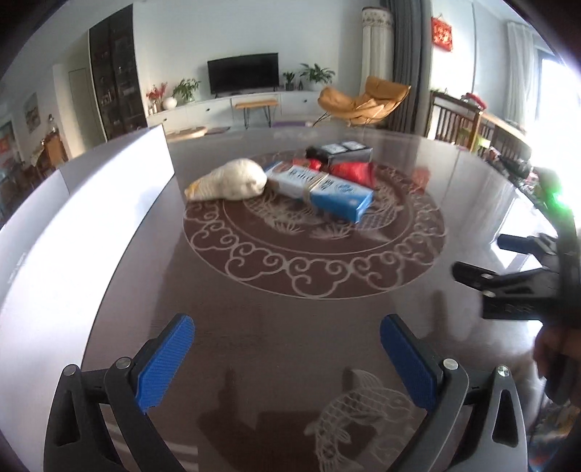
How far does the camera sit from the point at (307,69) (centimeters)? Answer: Roughly 212.7 cm from the viewpoint.
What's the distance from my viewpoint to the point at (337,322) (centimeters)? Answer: The camera is 16.0 cm from the point at (337,322).
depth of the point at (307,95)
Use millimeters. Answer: Roughly 2228 mm.
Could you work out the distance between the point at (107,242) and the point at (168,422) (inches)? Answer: Just about 7.2 in.
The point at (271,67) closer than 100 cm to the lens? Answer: No.
